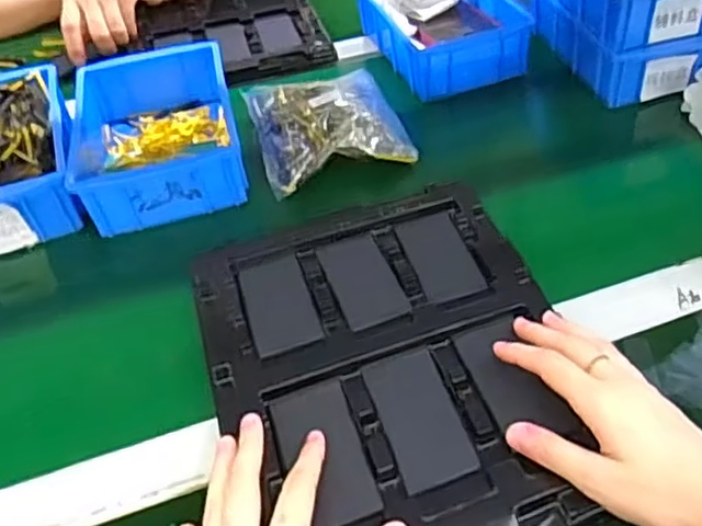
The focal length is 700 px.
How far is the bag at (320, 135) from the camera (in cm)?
66.2
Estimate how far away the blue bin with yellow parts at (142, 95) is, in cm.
66.0
